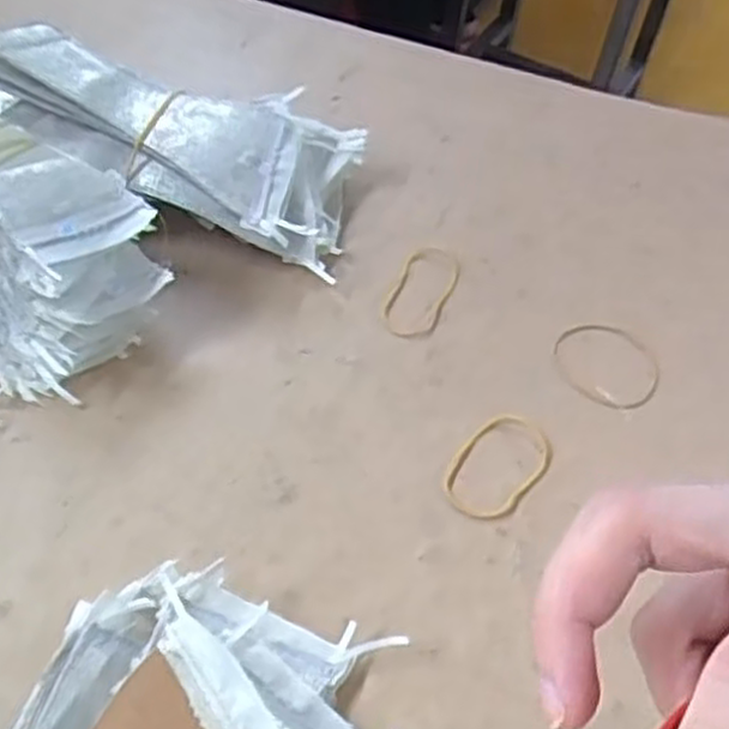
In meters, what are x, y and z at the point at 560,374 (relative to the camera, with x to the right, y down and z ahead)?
(0.091, 0.005, 0.420)

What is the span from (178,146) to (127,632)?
0.233 meters

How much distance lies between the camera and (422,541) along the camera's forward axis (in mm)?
365

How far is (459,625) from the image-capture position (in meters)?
0.346

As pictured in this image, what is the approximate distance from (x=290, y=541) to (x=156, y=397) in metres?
0.093

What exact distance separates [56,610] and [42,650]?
16 mm

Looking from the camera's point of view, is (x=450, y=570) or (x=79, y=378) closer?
(x=450, y=570)

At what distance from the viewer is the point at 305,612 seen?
34.6cm

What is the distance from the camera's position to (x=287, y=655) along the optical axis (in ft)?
1.042

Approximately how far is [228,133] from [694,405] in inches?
10.06

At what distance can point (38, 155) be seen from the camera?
0.385 metres

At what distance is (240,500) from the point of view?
1.228ft

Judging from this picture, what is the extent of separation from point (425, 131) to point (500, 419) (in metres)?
0.194

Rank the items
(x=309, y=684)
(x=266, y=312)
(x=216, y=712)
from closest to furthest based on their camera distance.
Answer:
(x=216, y=712) < (x=309, y=684) < (x=266, y=312)

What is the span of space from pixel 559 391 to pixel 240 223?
0.170 metres

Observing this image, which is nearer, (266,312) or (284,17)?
(266,312)

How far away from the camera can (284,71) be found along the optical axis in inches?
21.69

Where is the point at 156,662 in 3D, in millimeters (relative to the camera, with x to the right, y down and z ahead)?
(-69, 98, 289)

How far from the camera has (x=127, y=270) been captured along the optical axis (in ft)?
1.305

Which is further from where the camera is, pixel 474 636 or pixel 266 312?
pixel 266 312

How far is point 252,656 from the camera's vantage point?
1.012ft

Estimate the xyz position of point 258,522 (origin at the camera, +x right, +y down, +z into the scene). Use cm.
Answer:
(-4.5, 6.6, 37.0)

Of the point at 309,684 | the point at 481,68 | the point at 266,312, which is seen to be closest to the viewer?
the point at 309,684
